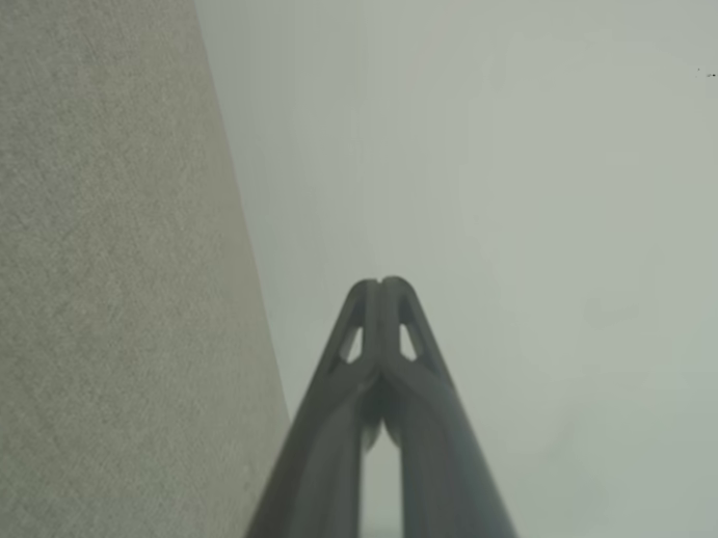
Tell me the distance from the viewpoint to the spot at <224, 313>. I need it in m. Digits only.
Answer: 0.340
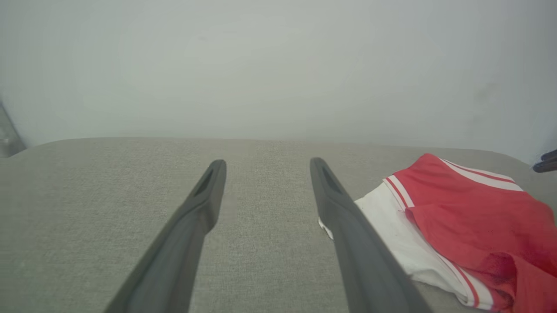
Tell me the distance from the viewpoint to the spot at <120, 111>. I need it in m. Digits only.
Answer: 0.542
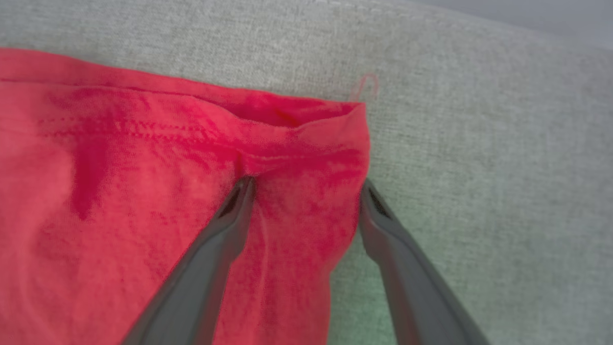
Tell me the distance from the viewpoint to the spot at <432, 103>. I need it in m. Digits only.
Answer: 0.121
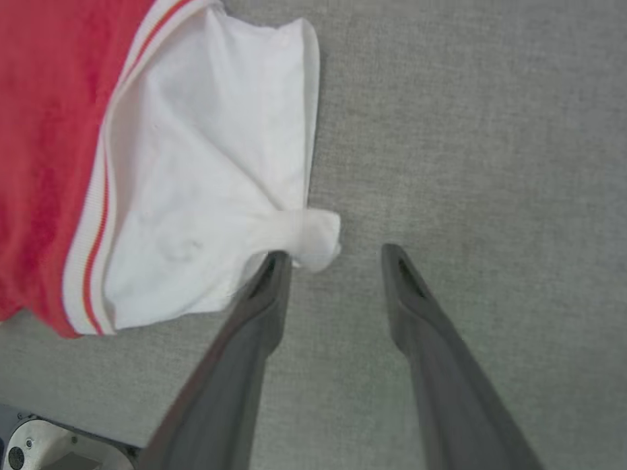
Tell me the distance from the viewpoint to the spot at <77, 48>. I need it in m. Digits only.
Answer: 0.139
